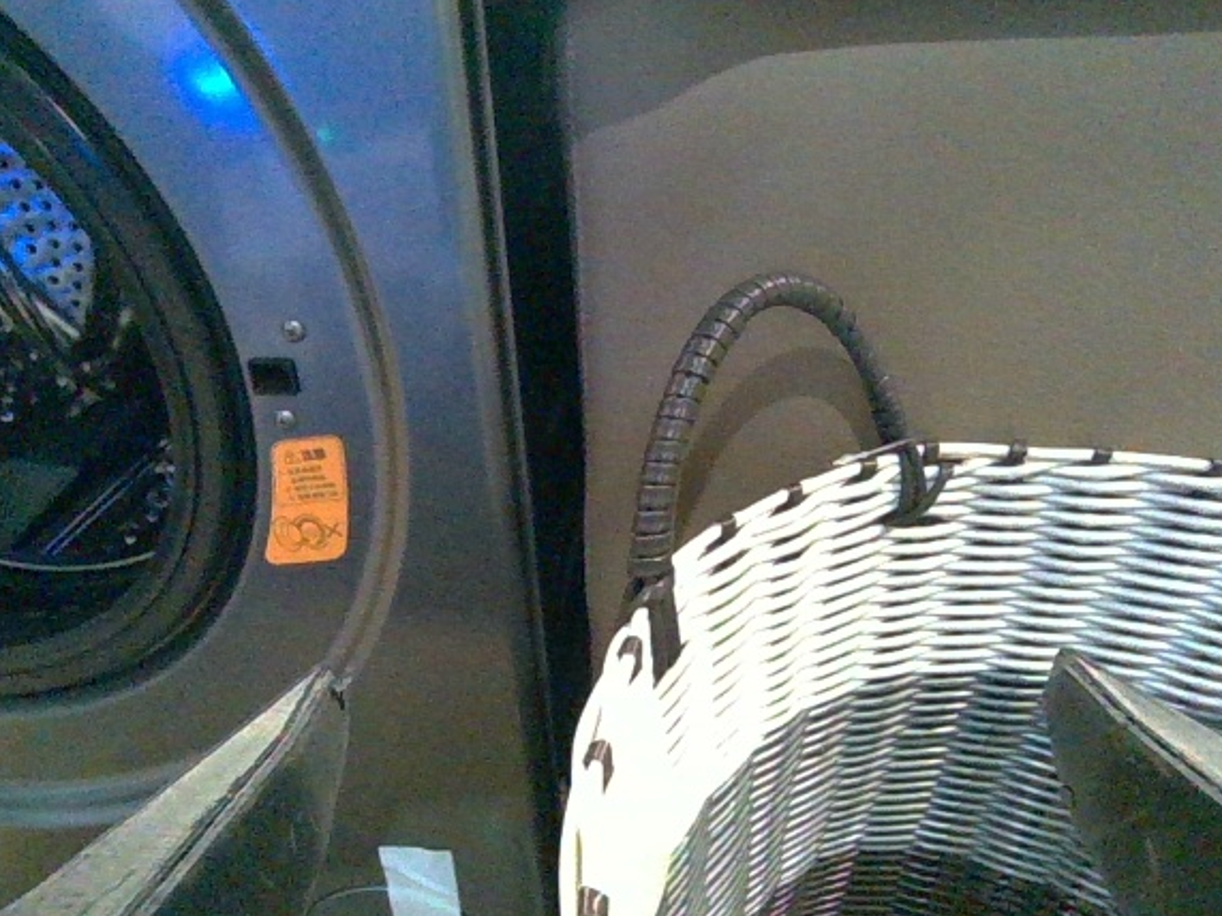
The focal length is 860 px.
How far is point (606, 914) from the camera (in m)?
0.170
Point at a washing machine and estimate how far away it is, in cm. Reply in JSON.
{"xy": [221, 429], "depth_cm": 34.9}
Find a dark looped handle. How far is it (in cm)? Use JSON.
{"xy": [771, 289], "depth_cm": 26.8}
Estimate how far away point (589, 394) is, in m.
0.354
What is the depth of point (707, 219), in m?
0.309
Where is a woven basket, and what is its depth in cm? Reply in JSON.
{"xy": [820, 799], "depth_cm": 41.6}
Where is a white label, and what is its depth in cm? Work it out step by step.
Location: (420, 874)
Endpoints: (388, 887), (456, 887)
Span in the image = 456 - 388 = 68 px
Real span ≈ 3.9 cm
Distance = focal length × real span / span in the image = 860 × 3.9 / 68 = 49.3 cm
